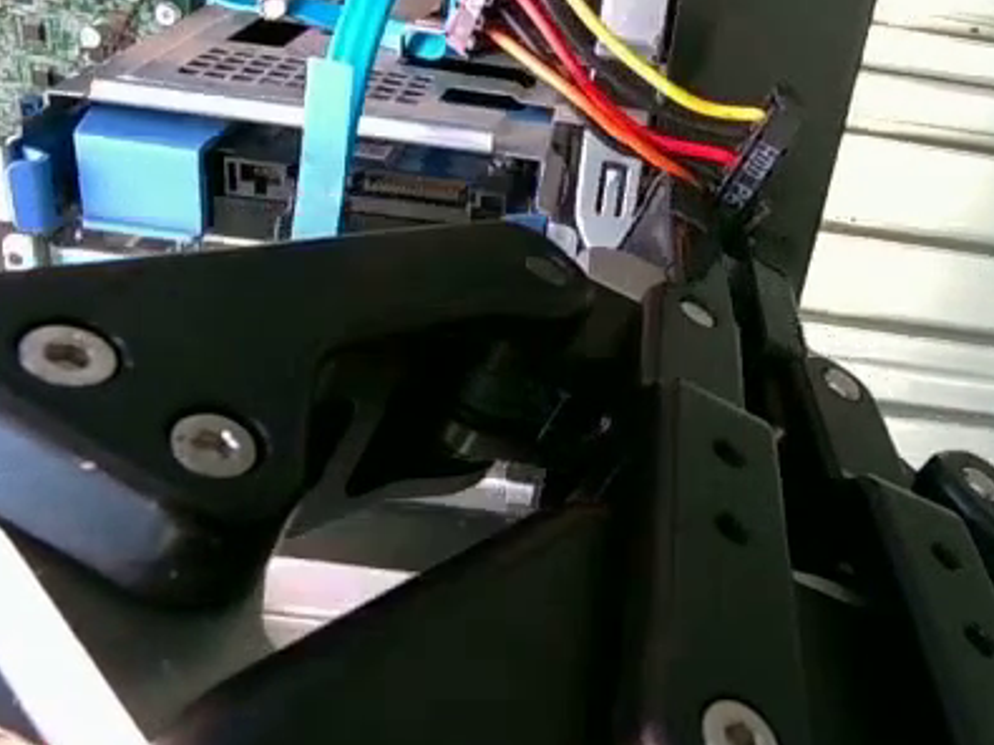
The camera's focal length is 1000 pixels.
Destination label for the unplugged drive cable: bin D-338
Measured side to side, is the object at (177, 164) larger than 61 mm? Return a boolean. False
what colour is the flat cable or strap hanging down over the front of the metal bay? It's light blue.
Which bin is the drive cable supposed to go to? It should go to bin D-338.
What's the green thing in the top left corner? A circuit board.
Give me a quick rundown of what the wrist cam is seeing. The black gripper fills most of the lower part of the view, in front of the inside of an open computer or similar electronics. Behind it are a metal drive bay with blue plastic parts, a bundle of coloured wires and part of a green circuit board. A pale ribbed surface runs down the right side.
